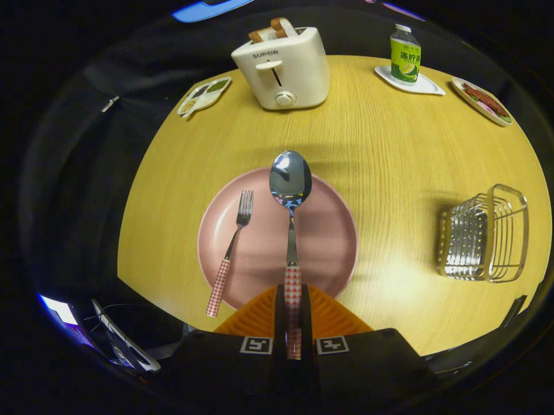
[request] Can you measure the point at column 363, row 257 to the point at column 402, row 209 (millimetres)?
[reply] 84mm
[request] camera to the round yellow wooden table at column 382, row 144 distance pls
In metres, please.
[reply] 0.228m
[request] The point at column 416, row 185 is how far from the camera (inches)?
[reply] 7.7in
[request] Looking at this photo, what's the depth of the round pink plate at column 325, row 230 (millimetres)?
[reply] 216mm
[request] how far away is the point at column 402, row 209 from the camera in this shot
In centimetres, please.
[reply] 19.6cm
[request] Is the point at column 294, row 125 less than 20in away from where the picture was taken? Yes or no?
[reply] yes
